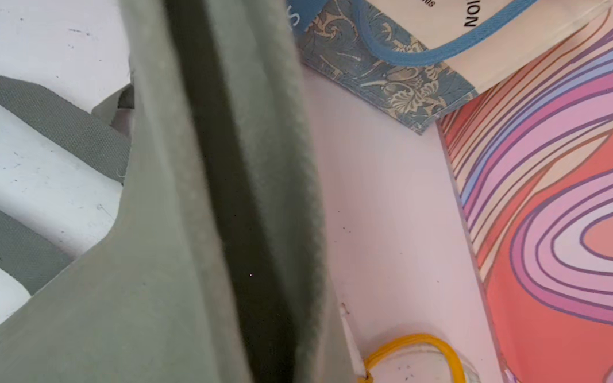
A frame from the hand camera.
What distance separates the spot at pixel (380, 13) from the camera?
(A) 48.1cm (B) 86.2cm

A

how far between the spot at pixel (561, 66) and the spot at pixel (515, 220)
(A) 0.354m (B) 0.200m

B

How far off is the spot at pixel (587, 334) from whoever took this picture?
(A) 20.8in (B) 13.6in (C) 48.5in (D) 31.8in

A

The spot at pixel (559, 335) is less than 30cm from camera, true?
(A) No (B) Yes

A

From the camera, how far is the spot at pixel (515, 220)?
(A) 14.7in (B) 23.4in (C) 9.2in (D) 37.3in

B

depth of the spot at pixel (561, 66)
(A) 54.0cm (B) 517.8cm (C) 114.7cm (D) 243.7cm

A

